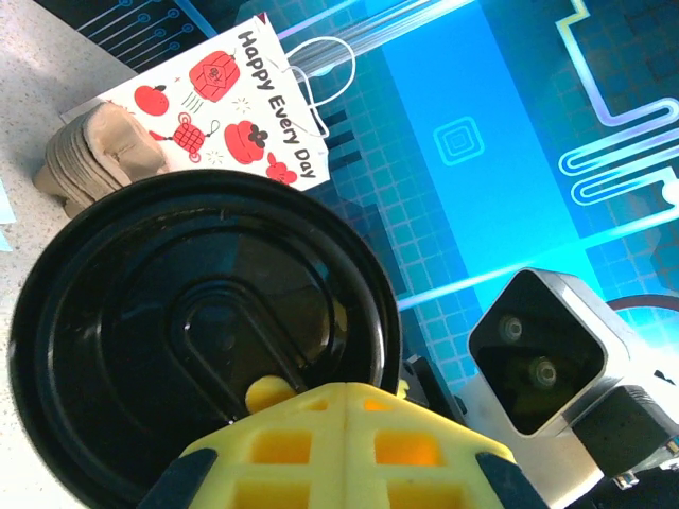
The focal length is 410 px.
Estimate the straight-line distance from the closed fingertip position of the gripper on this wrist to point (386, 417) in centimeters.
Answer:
2.2

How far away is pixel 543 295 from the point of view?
0.128 metres

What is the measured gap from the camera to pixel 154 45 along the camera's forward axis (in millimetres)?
659

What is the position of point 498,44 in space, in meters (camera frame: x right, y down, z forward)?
(0.284, -0.376, 0.733)

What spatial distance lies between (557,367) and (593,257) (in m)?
0.660

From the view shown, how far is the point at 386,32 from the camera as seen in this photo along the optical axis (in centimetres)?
77.8

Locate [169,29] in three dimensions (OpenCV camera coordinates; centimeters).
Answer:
(-26.6, -35.2, 63.9)

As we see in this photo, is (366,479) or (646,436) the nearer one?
(366,479)

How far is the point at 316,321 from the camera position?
0.367ft

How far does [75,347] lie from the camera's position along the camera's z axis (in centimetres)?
10.0

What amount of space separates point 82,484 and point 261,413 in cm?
5.5

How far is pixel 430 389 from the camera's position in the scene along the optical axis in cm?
15.9

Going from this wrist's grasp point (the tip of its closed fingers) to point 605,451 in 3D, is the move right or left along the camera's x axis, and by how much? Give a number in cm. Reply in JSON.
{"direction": "right", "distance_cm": 7.6}

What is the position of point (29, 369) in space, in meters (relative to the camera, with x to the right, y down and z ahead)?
(-0.071, 0.026, 0.093)

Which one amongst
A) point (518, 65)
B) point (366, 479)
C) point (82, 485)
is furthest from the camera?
point (518, 65)

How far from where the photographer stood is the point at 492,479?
55 mm

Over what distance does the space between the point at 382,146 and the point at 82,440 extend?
0.738 metres

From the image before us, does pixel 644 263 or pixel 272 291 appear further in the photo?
pixel 644 263

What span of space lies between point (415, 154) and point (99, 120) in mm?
521

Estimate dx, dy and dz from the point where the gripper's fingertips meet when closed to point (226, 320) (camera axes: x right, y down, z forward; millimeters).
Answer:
(-31, -16, 17)

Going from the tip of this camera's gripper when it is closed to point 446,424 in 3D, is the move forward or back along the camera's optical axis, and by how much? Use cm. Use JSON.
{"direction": "back", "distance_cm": 2.3}

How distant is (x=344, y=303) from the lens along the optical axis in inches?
4.28

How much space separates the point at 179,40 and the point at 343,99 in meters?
0.304

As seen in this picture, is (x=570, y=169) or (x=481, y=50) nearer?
(x=570, y=169)

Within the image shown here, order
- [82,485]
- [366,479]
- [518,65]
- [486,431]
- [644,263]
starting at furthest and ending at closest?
[518,65] > [644,263] > [486,431] > [82,485] > [366,479]

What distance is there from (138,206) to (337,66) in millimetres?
799

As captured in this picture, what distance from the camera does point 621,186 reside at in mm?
671
